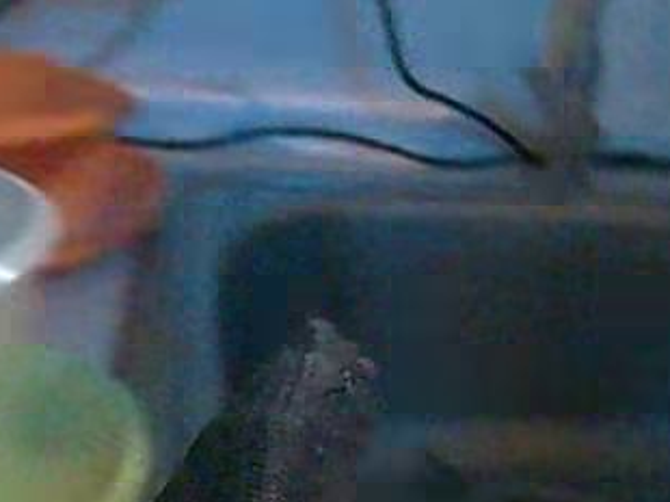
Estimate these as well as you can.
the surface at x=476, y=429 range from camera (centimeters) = 57.2
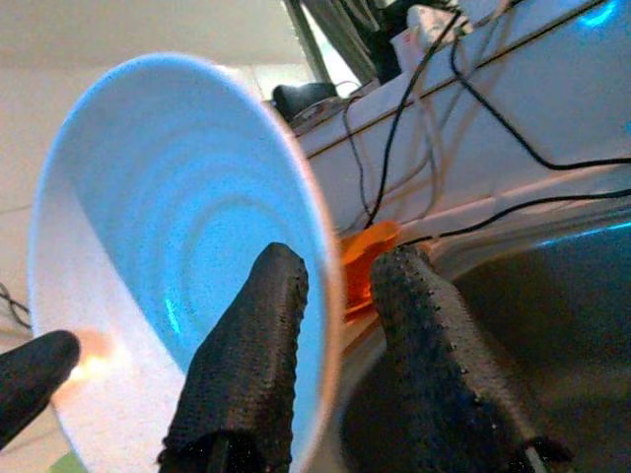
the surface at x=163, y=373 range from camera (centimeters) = 19.3
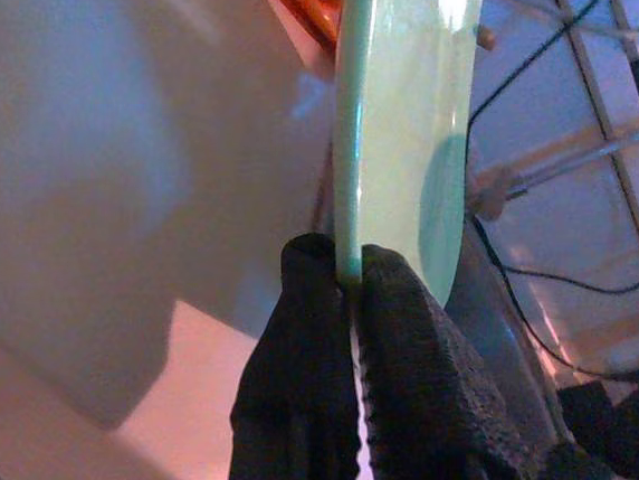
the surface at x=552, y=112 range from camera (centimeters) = 54.9
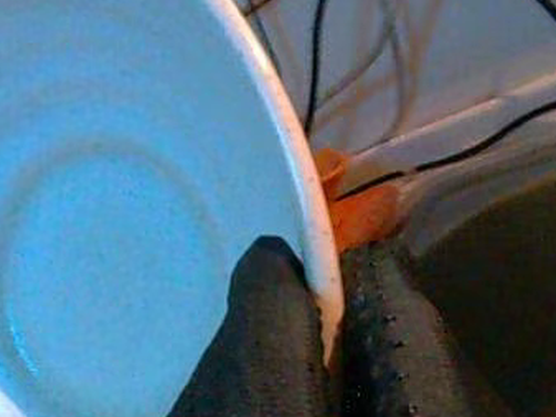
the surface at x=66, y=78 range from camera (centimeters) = 14.4
